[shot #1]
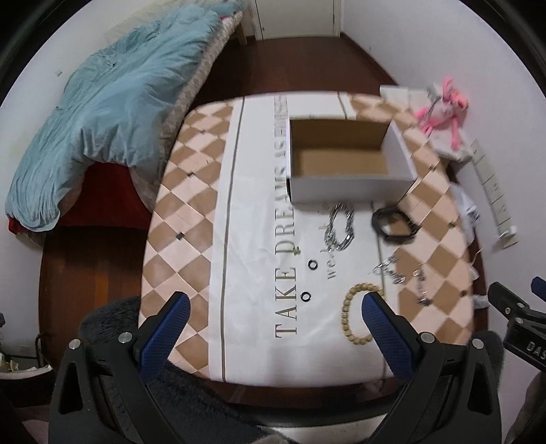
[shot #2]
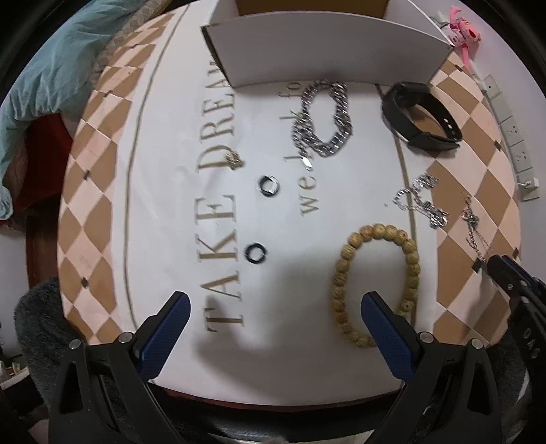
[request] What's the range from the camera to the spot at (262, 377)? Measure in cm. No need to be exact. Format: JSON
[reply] {"result_cm": 13}
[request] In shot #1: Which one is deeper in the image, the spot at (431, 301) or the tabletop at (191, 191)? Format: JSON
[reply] {"result": "tabletop at (191, 191)"}
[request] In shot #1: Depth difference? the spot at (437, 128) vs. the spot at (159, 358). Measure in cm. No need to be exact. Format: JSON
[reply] {"result_cm": 57}
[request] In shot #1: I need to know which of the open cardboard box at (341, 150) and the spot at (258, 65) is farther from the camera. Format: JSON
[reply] {"result": "spot at (258, 65)"}
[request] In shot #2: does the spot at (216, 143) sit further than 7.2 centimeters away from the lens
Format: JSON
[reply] {"result": true}
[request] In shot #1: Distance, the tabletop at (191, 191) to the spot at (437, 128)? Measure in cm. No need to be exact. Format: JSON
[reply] {"result_cm": 100}
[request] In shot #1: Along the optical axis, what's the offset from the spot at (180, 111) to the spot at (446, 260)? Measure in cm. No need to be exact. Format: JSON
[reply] {"result_cm": -25}
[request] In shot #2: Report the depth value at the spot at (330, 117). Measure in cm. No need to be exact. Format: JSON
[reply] {"result_cm": 13}
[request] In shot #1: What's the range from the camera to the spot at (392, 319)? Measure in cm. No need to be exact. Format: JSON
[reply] {"result_cm": 8}
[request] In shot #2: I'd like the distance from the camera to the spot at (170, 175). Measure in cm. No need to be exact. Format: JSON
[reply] {"result_cm": 14}
